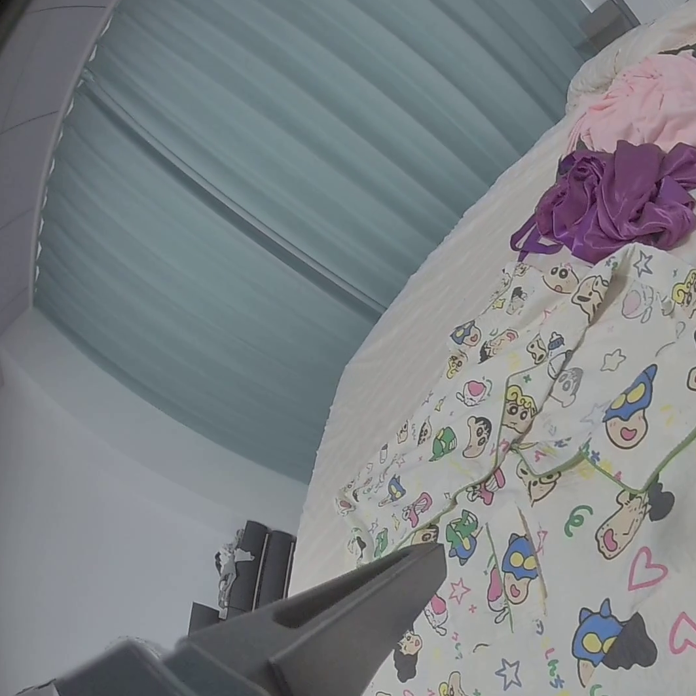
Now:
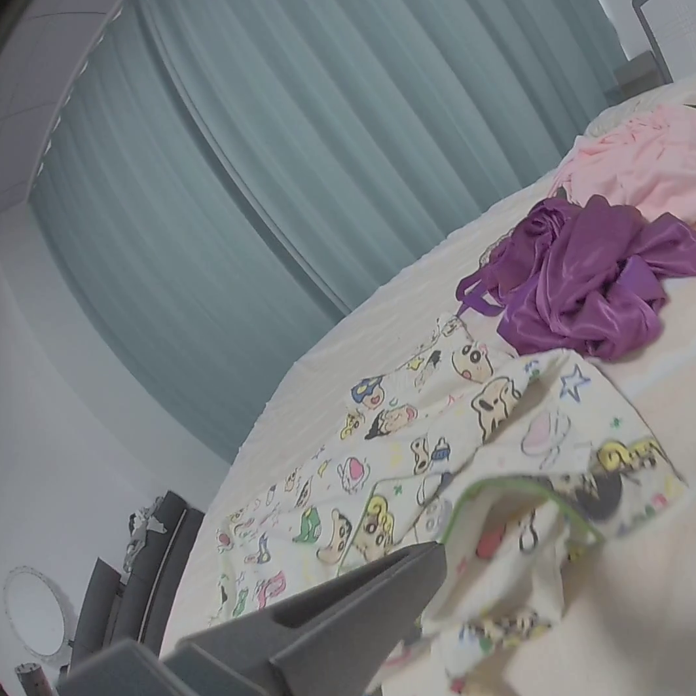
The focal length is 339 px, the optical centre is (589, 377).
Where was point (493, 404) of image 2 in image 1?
[589, 296]
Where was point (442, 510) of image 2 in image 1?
[573, 374]
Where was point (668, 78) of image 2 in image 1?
[634, 22]
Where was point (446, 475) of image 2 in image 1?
[568, 352]
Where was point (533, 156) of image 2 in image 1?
[522, 123]
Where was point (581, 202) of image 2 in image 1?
[608, 148]
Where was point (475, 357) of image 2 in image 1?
[563, 274]
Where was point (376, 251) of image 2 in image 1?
[395, 247]
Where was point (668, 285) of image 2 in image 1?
[693, 193]
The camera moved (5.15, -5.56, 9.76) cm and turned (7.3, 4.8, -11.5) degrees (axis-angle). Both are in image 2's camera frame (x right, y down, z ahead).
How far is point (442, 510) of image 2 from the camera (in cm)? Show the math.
Match in image 1: (573, 374)
Lens distortion: too large to triangulate
Depth by eye ~ 19.5 cm
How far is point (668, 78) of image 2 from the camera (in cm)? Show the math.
Match in image 1: (634, 22)
Lens distortion: too large to triangulate
Depth by eye ~ 102.4 cm
